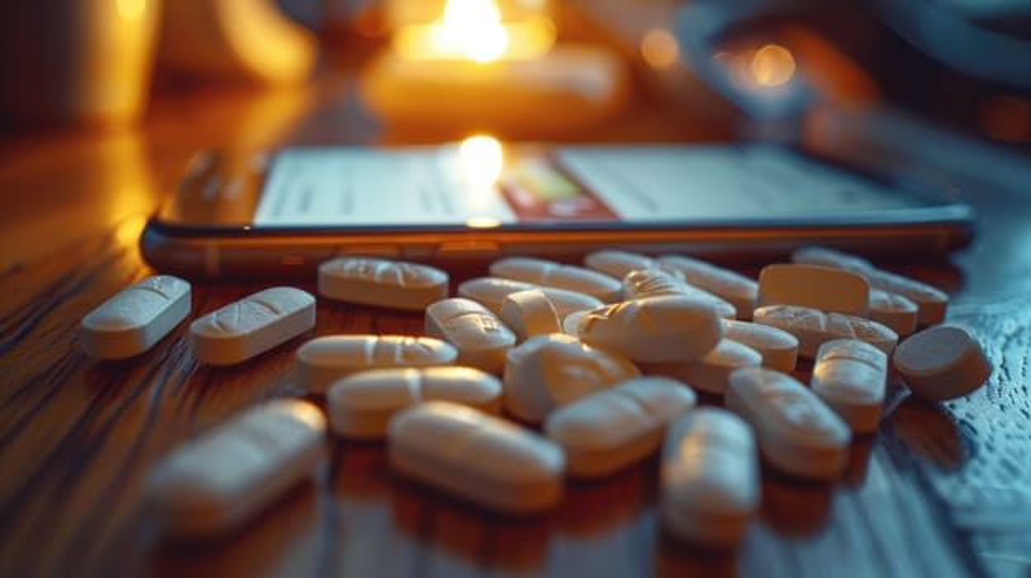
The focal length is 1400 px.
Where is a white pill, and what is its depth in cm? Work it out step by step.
Pixel: (476, 458)
Endpoints: (389, 428), (562, 486)
Size in pixels = sqrt((562 - 389)**2 + (486 - 428)**2) = 182 px
Actual size ~ 1.9 cm
Depth = focal length * actual size / size in pixels = 1400 * 1.9 / 182 = 14.6 cm
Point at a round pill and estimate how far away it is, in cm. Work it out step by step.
Pixel: (942, 364)
Endpoints: (893, 360), (990, 365)
Size in pixels = sqrt((990 - 893)**2 + (365 - 360)**2) = 97 px
Actual size ~ 1.2 cm
Depth = focal length * actual size / size in pixels = 1400 * 1.2 / 97 = 17.3 cm
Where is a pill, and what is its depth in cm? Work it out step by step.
Pixel: (235, 469)
Endpoints: (157, 516), (323, 418)
Size in pixels = sqrt((323 - 157)**2 + (516 - 418)**2) = 193 px
Actual size ~ 1.9 cm
Depth = focal length * actual size / size in pixels = 1400 * 1.9 / 193 = 13.8 cm
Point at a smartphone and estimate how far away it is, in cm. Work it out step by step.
Pixel: (537, 203)
Endpoints: (147, 223), (960, 203)
Size in pixels = sqrt((960 - 147)**2 + (223 - 203)**2) = 813 px
Actual size ~ 13.2 cm
Depth = focal length * actual size / size in pixels = 1400 * 13.2 / 813 = 22.7 cm
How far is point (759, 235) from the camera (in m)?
0.218
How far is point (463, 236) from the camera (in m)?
0.211
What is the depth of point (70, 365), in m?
0.174
